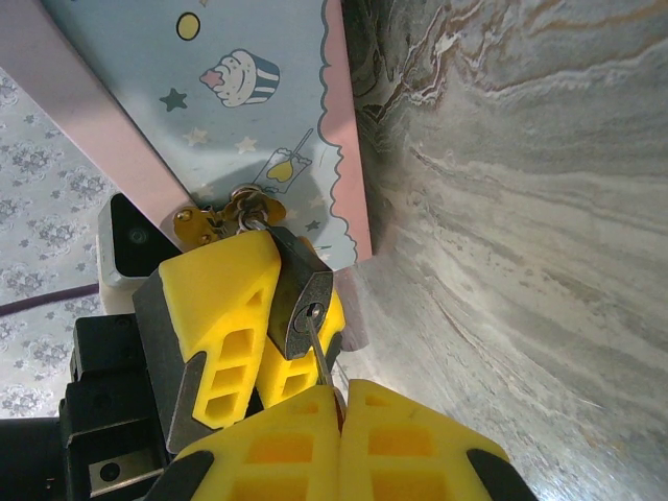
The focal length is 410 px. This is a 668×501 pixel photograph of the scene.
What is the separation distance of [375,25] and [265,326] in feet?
0.325

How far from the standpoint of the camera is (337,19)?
0.344 feet

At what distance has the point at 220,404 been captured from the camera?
12.7 cm

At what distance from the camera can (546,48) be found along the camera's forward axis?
0.065 meters

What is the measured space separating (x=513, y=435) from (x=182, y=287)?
0.350 feet

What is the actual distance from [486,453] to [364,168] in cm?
14.0

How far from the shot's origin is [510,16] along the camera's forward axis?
0.070m

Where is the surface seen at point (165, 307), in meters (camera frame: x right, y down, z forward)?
(-0.052, 0.017, 0.125)

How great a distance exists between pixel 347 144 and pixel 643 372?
103 mm

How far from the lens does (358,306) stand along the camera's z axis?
0.310m

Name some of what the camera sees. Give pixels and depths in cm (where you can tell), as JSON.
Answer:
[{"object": "padlock", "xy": [297, 282], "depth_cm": 11.7}, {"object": "key", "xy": [318, 355]}]

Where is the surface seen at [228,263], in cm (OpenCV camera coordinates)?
(-3.2, 0.4, 12.0)

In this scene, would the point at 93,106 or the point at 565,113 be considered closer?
the point at 565,113

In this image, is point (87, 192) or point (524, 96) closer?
point (524, 96)

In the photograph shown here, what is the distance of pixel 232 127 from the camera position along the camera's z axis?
0.118m

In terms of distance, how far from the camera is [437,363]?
0.168 meters

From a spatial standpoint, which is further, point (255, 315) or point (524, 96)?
point (255, 315)

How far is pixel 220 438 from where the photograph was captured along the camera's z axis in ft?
0.222
